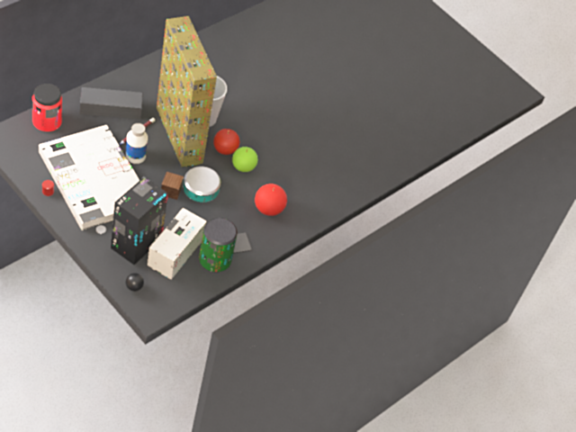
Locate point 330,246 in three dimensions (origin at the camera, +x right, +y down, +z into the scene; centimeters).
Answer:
(13.7, 9.7, 386.3)

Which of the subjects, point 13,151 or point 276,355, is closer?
point 276,355

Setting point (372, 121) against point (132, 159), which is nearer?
point (132, 159)

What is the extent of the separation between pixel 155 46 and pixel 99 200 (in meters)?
0.759

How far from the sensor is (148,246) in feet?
8.746

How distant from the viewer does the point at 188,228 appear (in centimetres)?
266.1

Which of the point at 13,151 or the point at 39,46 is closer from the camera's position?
the point at 13,151

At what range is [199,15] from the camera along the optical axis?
3.386 meters

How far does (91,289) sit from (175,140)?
0.918 m

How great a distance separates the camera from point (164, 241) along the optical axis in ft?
8.620

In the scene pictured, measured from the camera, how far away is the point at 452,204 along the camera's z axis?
8.617ft

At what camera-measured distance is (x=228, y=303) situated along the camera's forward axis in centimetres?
366.4

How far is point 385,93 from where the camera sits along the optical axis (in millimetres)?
3120

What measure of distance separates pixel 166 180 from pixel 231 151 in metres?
0.193

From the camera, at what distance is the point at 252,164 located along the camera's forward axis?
9.339 ft

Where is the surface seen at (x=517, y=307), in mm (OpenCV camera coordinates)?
(732, 291, 3833)

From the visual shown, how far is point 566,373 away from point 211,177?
4.880 feet
